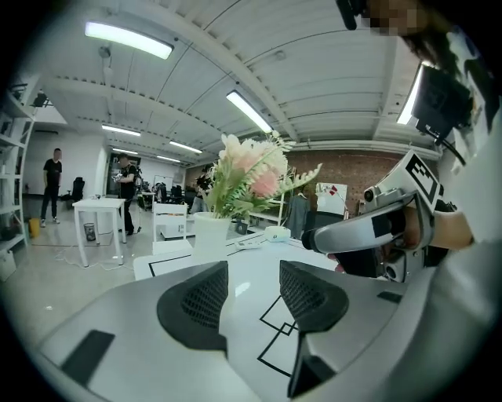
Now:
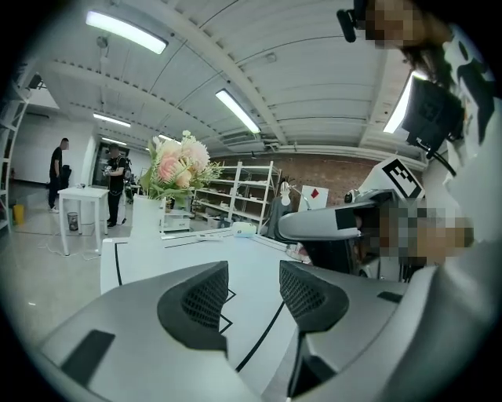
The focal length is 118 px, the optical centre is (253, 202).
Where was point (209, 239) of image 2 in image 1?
[248, 247]
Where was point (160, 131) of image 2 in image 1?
[170, 138]
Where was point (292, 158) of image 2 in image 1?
[306, 155]
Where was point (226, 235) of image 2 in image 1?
[262, 240]
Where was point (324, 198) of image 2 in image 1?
[343, 194]
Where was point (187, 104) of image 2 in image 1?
[196, 109]
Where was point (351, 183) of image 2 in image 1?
[367, 177]
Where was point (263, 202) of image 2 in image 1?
[280, 202]
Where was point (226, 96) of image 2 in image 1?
[236, 98]
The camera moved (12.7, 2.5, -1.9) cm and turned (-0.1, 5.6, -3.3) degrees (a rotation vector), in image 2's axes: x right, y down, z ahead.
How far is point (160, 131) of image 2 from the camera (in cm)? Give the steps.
Same point in image 1: (170, 138)
Lens distortion: too large to triangulate
Depth ~ 333.7 cm
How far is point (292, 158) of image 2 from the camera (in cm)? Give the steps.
Same point in image 1: (306, 155)
Lens distortion: too large to triangulate
Depth ~ 306.4 cm
